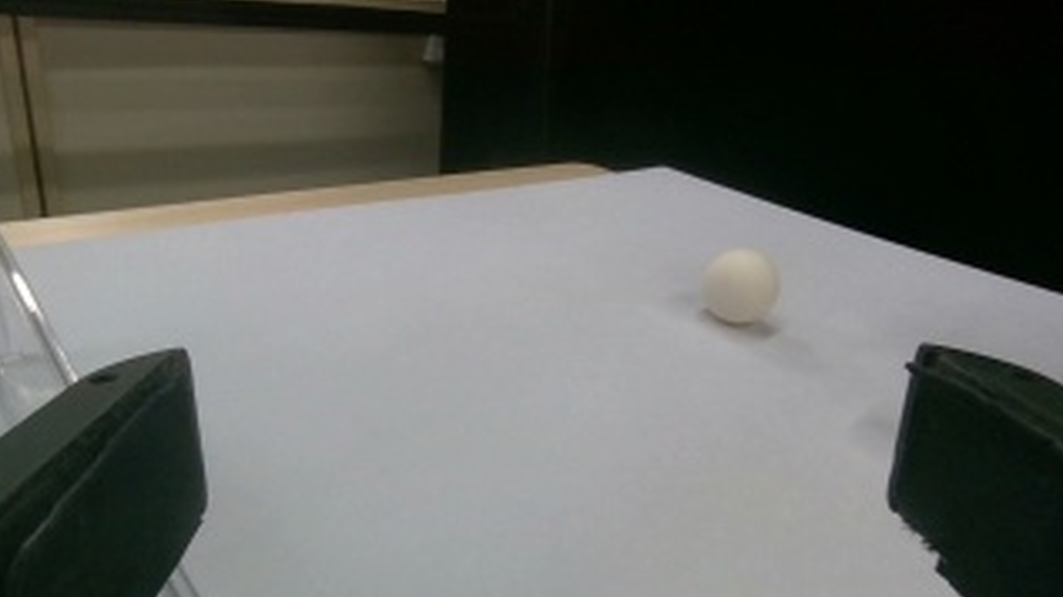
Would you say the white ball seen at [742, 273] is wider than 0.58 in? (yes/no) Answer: Yes.
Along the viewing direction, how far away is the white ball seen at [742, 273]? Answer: Close to 374 mm.
